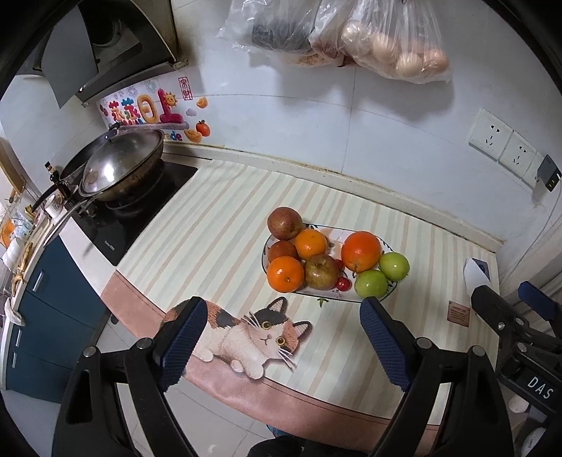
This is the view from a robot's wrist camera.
[request] How far back from the lens is pixel (x=380, y=341)? Measure in millimeters. Leave out the unit.
[reply] 87
[request] Which is further off, pixel (x=185, y=231) or pixel (x=145, y=320)?
[reply] pixel (x=185, y=231)
[request] Find the distance between pixel (x=252, y=400) and the camera. Measure in millimeters. Leave out the unit.
[reply] 286
